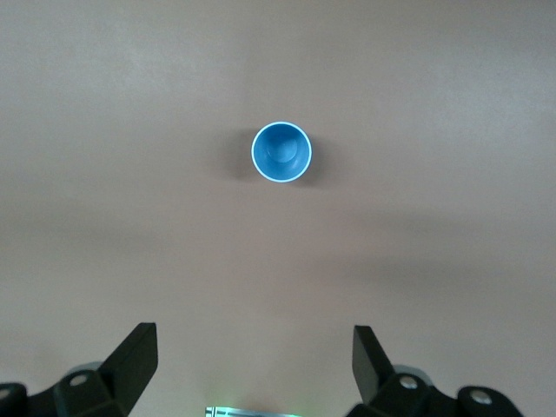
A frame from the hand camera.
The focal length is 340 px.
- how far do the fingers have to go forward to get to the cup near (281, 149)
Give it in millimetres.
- It's 391 millimetres.
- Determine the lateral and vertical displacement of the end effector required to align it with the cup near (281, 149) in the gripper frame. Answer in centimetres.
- It's 1.6 centimetres to the right and 11.1 centimetres up in the gripper's frame.
